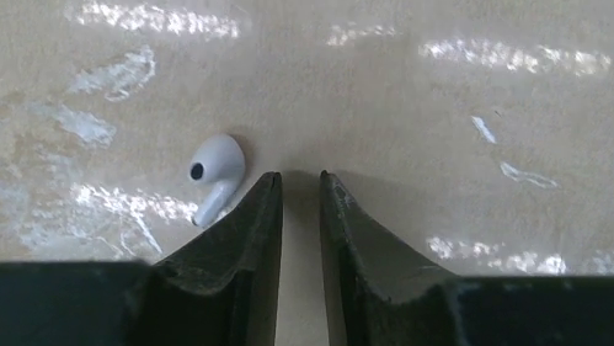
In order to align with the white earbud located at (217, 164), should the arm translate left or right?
Should be left.
